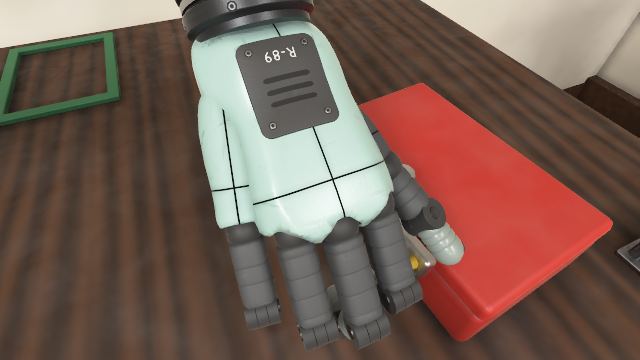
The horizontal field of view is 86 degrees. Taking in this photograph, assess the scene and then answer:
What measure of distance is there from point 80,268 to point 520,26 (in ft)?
4.913

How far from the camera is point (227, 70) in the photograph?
0.140 meters

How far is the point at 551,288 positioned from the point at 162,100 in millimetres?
488

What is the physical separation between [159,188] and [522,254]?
0.337 m

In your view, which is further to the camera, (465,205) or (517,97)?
(517,97)

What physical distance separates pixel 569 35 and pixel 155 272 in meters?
1.772

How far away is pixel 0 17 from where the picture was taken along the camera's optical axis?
643 mm

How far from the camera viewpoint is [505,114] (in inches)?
17.70

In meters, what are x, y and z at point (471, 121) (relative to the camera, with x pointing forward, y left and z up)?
(0.333, -0.148, 0.057)

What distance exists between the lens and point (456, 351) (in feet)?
0.847

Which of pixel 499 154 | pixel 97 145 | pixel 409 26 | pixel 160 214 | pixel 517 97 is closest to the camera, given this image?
pixel 499 154

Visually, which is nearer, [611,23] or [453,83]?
[453,83]

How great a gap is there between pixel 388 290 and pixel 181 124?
1.192 ft

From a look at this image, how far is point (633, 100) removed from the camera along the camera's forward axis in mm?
1611

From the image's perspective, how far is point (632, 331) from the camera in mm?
269

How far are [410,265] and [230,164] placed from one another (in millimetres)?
92

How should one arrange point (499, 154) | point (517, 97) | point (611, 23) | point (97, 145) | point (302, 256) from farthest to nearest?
point (611, 23) → point (517, 97) → point (97, 145) → point (499, 154) → point (302, 256)

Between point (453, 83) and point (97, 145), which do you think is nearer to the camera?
point (97, 145)

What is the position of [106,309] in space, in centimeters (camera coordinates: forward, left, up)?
(27.7, 17.3, -10.5)

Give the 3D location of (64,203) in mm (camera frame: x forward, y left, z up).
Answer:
(347, 259, -24)

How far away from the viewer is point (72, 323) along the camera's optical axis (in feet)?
0.883

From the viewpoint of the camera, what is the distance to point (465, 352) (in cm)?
25.8

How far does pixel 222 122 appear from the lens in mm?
142
